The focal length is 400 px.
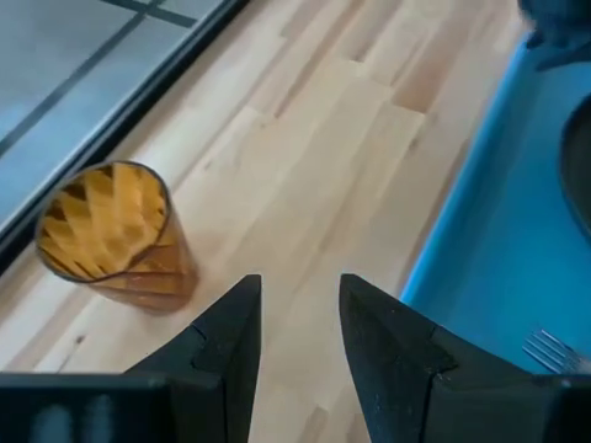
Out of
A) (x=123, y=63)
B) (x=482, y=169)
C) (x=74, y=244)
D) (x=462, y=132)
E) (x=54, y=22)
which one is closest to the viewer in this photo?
(x=74, y=244)

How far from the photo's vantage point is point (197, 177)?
1.314 feet

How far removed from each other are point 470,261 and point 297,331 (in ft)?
0.506

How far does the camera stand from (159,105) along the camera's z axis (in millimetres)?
454

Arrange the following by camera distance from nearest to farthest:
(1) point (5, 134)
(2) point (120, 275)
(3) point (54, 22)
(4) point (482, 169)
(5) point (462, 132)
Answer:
(2) point (120, 275) < (4) point (482, 169) < (5) point (462, 132) < (1) point (5, 134) < (3) point (54, 22)

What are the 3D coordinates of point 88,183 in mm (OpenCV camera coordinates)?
(-149, -27, 275)

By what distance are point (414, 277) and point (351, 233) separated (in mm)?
70

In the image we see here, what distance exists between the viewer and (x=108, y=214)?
0.991 ft

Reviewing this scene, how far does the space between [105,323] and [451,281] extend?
0.957ft

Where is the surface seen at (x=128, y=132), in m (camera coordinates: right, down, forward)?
(-0.187, -0.100, 0.433)

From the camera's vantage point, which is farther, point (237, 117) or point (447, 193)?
point (237, 117)

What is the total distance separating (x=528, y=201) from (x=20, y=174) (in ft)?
5.752

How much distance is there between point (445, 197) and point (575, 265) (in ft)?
0.368

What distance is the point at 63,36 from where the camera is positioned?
1.930 metres

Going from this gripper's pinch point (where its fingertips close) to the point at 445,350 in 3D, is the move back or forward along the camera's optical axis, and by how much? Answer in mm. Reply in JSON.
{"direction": "back", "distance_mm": 43}

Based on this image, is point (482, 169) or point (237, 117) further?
point (237, 117)

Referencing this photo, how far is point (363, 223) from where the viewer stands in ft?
1.191

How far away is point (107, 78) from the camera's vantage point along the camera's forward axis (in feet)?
5.742

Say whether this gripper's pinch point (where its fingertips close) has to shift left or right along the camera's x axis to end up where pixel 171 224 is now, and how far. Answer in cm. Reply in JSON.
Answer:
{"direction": "left", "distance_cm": 8.4}

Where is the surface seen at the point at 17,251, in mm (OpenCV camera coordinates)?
(-269, 29, 366)

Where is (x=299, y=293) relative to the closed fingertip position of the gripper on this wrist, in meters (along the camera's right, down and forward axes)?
(0.000, 0.040, 0.225)

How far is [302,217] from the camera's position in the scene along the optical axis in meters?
0.370

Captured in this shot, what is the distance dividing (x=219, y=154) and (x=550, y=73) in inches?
14.05

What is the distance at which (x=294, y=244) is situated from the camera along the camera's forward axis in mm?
357

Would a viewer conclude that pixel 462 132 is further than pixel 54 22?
No

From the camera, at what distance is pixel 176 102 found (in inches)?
17.87

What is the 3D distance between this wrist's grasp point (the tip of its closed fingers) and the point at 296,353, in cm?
21.7
